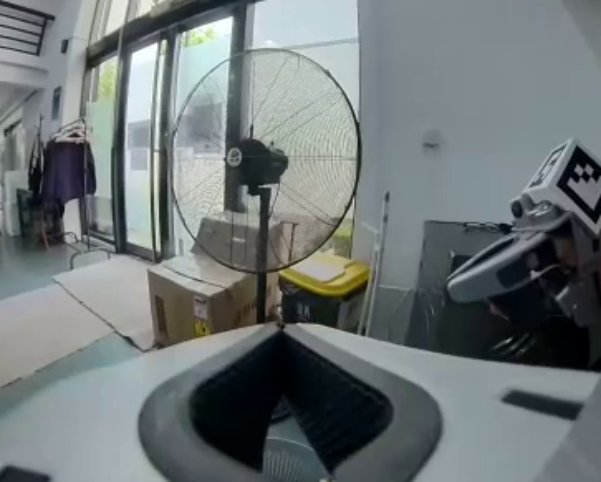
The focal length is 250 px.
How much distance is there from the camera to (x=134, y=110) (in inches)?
80.80

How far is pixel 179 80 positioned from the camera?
1833mm

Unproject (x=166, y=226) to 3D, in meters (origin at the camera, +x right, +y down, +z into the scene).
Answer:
(-1.247, -0.116, 2.139)

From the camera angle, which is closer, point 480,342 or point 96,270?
point 480,342

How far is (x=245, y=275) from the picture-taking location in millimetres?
1271

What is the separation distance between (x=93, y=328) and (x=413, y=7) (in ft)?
8.758

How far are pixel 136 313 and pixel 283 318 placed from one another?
40.94 inches

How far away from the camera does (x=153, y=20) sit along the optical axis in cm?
167.1

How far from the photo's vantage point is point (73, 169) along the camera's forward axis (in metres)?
1.975

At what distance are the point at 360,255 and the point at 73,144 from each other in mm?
2939

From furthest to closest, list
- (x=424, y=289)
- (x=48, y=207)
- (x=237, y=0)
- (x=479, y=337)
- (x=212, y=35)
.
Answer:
1. (x=48, y=207)
2. (x=212, y=35)
3. (x=237, y=0)
4. (x=424, y=289)
5. (x=479, y=337)

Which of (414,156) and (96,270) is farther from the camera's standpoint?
(96,270)

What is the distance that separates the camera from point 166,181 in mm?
2053

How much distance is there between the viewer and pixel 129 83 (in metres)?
2.012

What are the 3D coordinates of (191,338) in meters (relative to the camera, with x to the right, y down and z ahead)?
(-0.532, 0.501, 1.161)

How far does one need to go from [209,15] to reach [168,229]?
201.8 centimetres

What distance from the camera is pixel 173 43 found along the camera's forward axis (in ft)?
5.668

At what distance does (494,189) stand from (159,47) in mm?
2935

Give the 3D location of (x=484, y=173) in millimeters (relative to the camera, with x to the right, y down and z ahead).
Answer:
(937, -313, 1101)

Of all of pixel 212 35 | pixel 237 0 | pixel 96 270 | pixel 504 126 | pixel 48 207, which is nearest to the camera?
pixel 504 126

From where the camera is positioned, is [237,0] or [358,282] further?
[237,0]

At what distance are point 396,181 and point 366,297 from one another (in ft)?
1.997

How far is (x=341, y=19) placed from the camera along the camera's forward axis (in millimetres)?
1360
